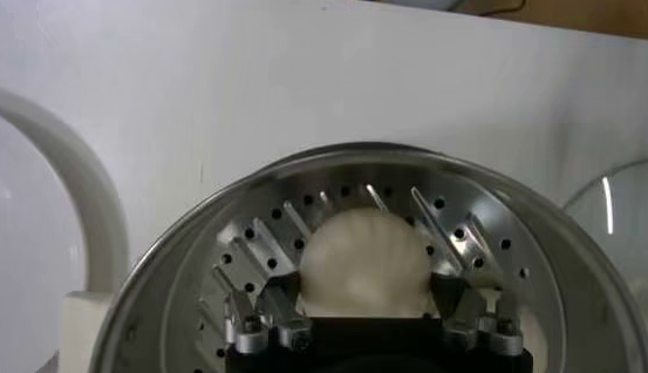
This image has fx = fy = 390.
distance camera to the point at (81, 164):
409 mm
camera-to-point at (121, 239) distance:
418 mm
depth at the point at (27, 346):
416 mm
